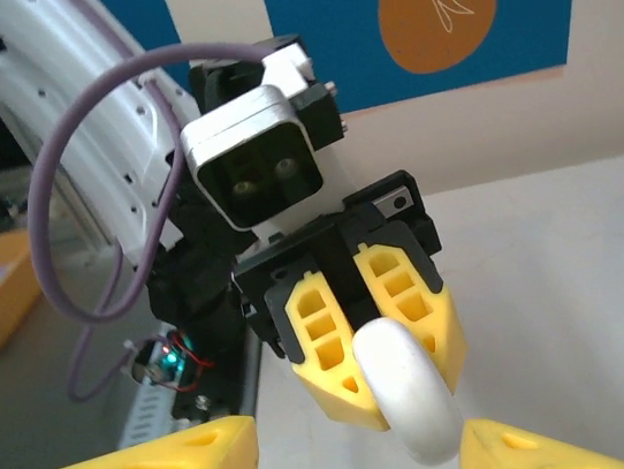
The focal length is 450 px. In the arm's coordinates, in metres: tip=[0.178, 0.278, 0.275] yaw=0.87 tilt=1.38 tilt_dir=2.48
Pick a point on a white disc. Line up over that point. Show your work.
White disc: pixel (417, 403)
Going straight down, the gripper lands: below the image
Error right in the image ≈ 0.013 m
Error up in the image ≈ 0.024 m
Image right, in the arm's axes = (cos(yaw), sin(yaw)) = (cos(0.87), sin(0.87)) = (0.645, 0.764)
Image up, in the arm's axes = (-sin(yaw), cos(yaw)) = (-0.764, 0.645)
Move = error right × image right + error up × image up = 0.013 × (0.645, 0.764) + 0.024 × (-0.764, 0.645) = (-0.010, 0.025) m
Goal = tip + move = (0.178, 0.278) + (-0.010, 0.025) = (0.168, 0.303) m
Length of the move = √((-0.010)² + 0.025²) = 0.027 m
Lined up before moving (within 0.02 m)? 0.027 ≥ 0.02, so no
